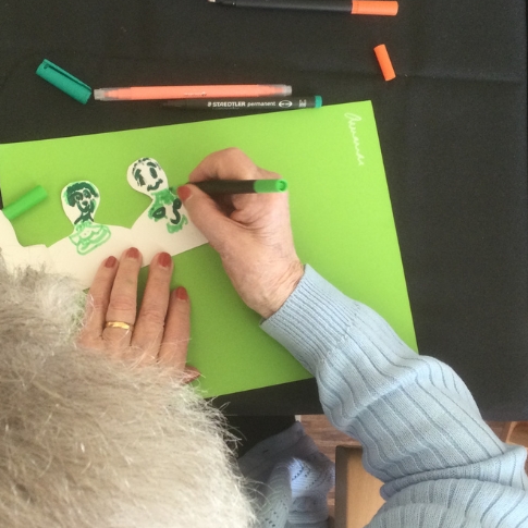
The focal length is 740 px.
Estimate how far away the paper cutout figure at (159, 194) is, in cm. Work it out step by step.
Edges: (137, 159), (175, 232)
Actual size ≈ 8.1 cm
Size in pixels = sqrt((175 - 137)^2 + (232 - 159)^2) = 82 px
Depth = focal length * actual size / size in pixels = 740 * 8.1 / 82 = 73.1 cm
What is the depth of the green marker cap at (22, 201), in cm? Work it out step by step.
Edges: (4, 215), (45, 189)
Actual size ≈ 4.7 cm
Size in pixels = sqrt((45 - 4)^2 + (215 - 189)^2) = 49 px
Depth = focal length * actual size / size in pixels = 740 * 4.7 / 49 = 71.0 cm
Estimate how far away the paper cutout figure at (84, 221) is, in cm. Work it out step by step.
Edges: (73, 182), (93, 250)
Actual size ≈ 7.0 cm
Size in pixels = sqrt((93 - 73)^2 + (250 - 182)^2) = 71 px
Depth = focal length * actual size / size in pixels = 740 * 7.0 / 71 = 73.0 cm
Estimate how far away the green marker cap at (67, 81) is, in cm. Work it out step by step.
Edges: (39, 64), (90, 98)
Actual size ≈ 6.0 cm
Size in pixels = sqrt((90 - 39)^2 + (98 - 64)^2) = 61 px
Depth = focal length * actual size / size in pixels = 740 * 6.0 / 61 = 72.8 cm
